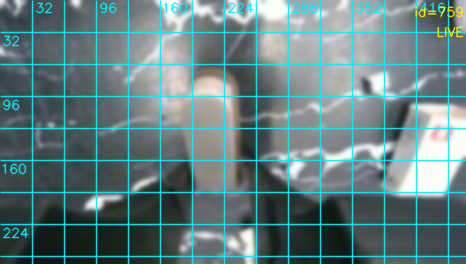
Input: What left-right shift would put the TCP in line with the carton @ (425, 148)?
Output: 10.9cm to the right
